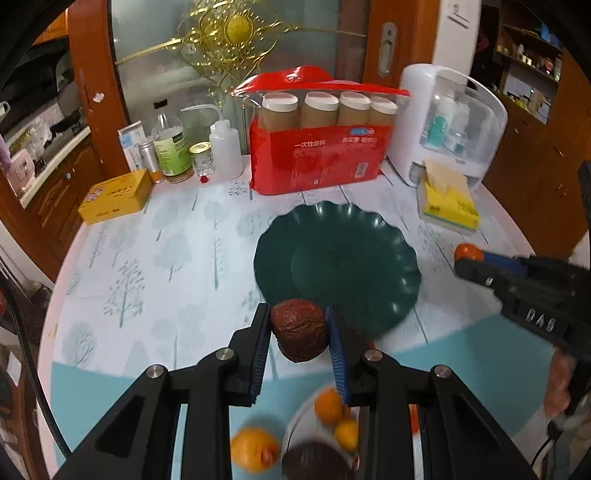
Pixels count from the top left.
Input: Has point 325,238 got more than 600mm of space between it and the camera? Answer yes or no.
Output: no
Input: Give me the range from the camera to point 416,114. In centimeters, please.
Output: 37.6
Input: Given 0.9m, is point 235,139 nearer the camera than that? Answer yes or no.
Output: yes
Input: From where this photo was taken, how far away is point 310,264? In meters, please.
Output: 0.338
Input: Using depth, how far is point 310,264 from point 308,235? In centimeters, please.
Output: 5.5
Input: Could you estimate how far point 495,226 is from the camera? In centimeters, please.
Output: 43.0
